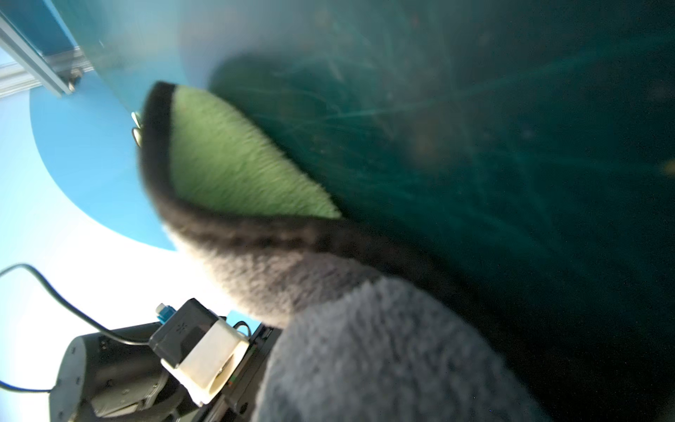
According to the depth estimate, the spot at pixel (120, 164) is 58 cm from the camera.
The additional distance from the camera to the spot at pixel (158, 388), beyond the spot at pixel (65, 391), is 4 cm.
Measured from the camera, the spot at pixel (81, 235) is 56 cm away.
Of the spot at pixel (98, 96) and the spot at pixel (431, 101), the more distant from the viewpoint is the spot at pixel (98, 96).
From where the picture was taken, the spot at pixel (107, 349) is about 18 cm away.
